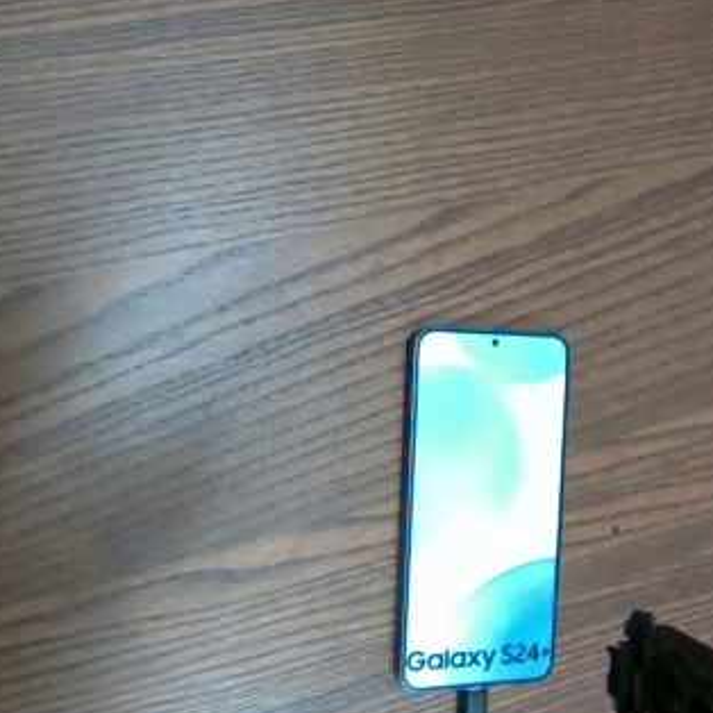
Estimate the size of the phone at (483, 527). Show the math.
Physical size ≈ 15.6 cm
Endpoints: (478, 686), (490, 332)
Size in pixels = √((490 - 478)² + (686 - 332)²) = 354 px
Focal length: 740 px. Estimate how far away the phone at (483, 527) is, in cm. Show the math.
Depth = focal length × physical size / size in pixels = 740 × 15.6 / 354 = 32.6 cm
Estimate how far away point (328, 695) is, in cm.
31.8
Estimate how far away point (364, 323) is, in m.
0.315
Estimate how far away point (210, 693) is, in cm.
30.5
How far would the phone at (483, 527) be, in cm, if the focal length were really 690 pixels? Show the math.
Depth = focal length × physical size / size in pixels = 690 × 15.6 / 354 = 30.4 cm
